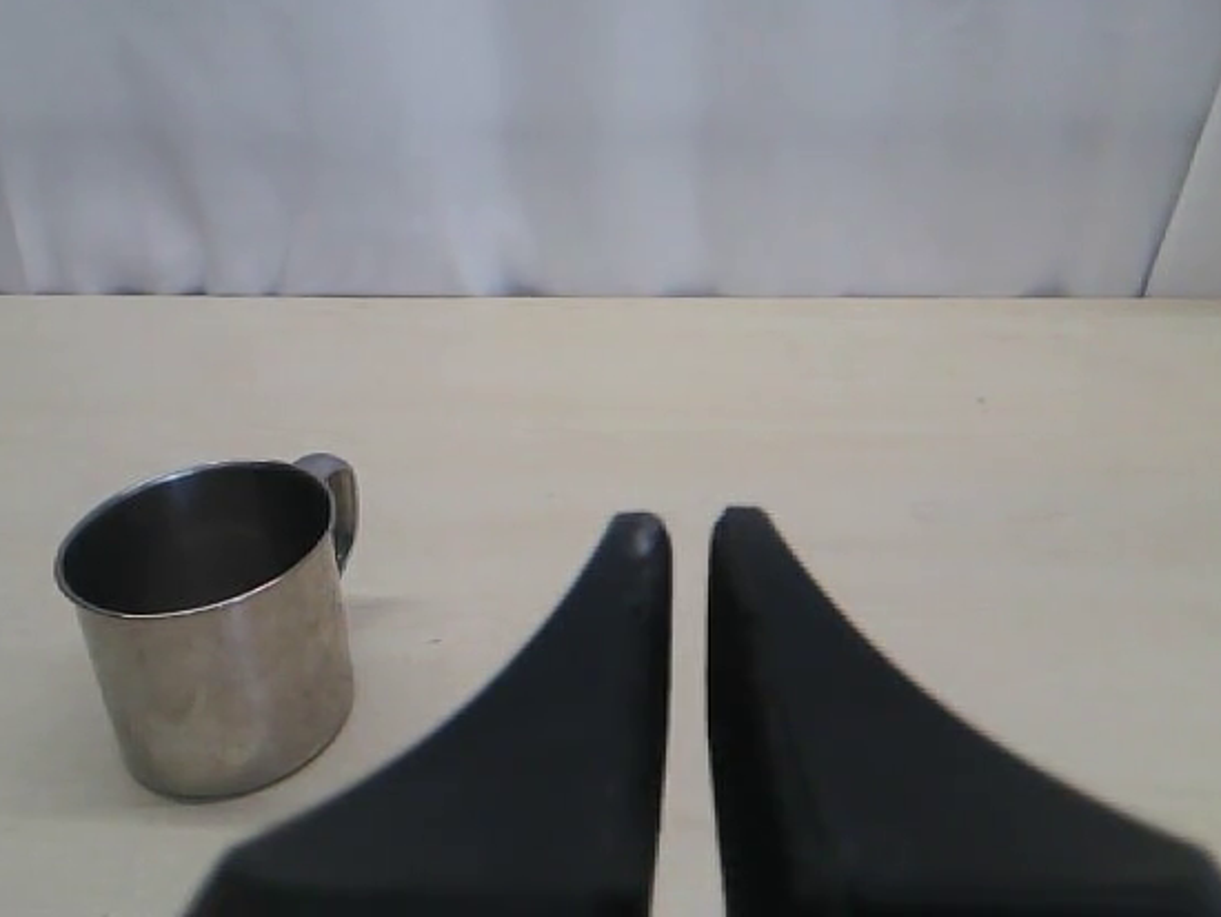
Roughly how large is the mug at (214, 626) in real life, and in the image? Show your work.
Real size ≈ 11.0 cm
Endpoints: (200, 466), (229, 794)
Apparent size = √((229 - 200)² + (794 - 466)²) = 329 px
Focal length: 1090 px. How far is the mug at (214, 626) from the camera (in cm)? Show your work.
Distance = focal length × real size / apparent size = 1090 × 11.0 / 329 = 36.4 cm
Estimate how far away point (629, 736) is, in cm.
7.2
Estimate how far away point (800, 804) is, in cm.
6.2
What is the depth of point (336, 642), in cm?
37.7
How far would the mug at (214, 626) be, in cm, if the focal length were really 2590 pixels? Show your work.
Distance = focal length × real size / apparent size = 2590 × 11.0 / 329 = 86.6 cm
